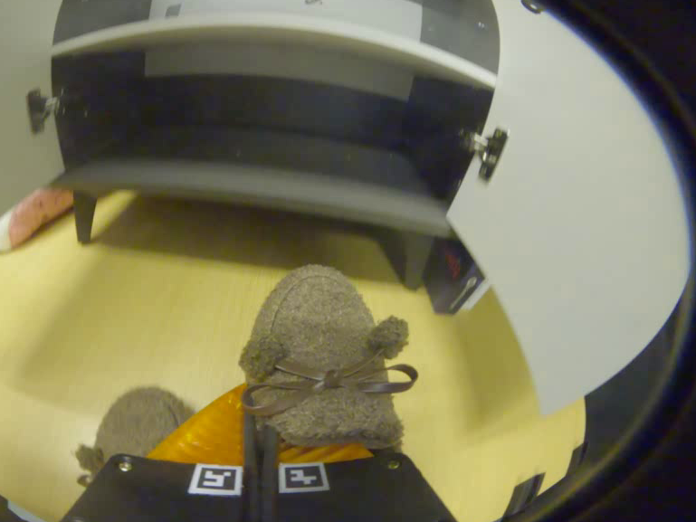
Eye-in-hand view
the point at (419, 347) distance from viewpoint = 31.8 centimeters.
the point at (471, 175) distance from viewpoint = 27.0 centimeters.
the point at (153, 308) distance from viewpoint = 24.9 centimeters.
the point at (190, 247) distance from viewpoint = 33.7 centimeters.
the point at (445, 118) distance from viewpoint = 34.0 centimeters.
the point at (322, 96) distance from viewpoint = 47.3 centimeters.
